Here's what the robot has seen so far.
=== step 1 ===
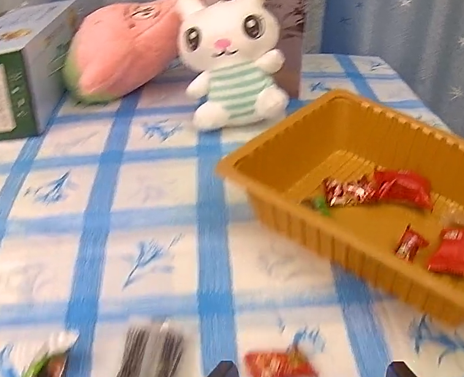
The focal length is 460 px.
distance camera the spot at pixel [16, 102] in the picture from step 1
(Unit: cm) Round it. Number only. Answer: 56
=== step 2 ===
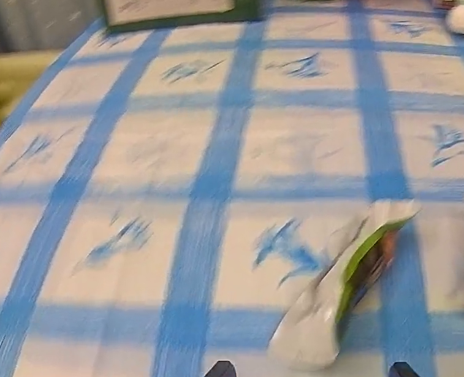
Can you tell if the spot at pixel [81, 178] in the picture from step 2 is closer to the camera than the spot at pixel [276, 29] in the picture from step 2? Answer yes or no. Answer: yes
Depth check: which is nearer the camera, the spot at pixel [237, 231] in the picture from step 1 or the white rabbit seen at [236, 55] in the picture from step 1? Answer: spot at pixel [237, 231] in the picture from step 1
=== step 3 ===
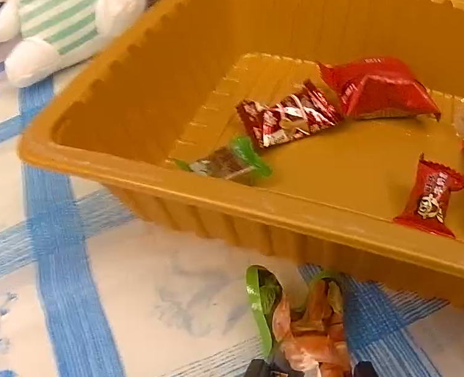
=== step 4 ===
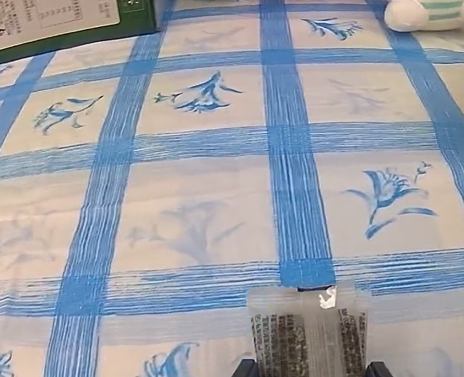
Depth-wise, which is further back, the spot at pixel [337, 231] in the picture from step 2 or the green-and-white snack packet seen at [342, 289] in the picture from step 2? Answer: spot at pixel [337, 231] in the picture from step 2
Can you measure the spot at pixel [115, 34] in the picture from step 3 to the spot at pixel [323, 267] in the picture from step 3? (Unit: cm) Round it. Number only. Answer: 23
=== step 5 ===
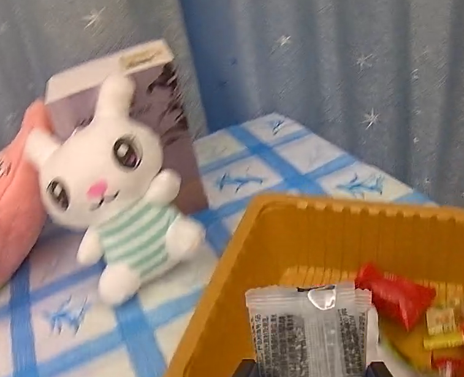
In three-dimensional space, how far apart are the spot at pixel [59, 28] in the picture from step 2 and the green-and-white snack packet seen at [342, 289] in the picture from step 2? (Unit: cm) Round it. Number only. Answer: 118
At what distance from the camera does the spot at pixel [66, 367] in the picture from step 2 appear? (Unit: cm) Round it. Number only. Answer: 23
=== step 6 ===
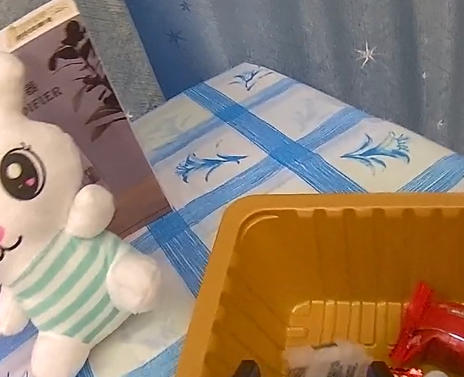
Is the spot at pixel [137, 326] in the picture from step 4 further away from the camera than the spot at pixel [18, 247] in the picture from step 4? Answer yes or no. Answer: no
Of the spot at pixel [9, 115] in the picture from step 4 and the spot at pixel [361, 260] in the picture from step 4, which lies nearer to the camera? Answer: spot at pixel [361, 260] in the picture from step 4
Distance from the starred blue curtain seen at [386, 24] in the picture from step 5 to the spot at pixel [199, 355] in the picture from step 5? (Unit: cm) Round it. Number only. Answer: 60
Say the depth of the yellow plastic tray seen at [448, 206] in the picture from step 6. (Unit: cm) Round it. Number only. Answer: 22
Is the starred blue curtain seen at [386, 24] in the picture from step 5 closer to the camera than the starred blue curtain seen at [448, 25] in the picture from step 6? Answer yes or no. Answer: no
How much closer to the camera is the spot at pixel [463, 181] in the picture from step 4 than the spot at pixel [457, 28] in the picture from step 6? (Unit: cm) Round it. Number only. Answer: 30
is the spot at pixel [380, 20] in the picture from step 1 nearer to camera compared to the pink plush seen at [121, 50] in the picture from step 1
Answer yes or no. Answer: no
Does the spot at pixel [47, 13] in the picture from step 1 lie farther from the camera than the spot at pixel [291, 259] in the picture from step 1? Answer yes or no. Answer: yes
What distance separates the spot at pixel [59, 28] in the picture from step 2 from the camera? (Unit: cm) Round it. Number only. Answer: 114
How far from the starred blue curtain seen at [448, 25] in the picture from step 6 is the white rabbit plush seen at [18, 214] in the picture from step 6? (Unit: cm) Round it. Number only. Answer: 56
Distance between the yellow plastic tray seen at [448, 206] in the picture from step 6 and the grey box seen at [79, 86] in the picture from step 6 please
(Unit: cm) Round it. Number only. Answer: 25
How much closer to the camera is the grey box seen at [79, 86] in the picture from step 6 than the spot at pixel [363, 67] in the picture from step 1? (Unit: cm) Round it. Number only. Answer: 47
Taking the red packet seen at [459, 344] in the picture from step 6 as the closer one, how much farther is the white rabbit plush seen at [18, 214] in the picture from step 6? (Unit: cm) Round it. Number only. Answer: 5
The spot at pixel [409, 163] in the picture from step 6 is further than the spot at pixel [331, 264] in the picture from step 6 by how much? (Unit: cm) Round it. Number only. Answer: 9
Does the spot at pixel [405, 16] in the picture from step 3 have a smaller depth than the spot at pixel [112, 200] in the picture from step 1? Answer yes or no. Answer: yes
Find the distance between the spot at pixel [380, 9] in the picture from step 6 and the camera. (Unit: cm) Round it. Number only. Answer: 56
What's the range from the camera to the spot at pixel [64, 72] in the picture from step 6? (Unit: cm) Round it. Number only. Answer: 29
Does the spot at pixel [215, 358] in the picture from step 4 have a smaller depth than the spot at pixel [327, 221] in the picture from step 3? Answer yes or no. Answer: no
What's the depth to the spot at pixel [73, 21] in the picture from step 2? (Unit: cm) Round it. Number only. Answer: 111
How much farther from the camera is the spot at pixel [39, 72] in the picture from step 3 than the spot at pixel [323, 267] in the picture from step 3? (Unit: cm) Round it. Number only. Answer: 11
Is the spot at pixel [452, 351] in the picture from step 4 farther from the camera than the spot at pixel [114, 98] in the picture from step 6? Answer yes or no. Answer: no
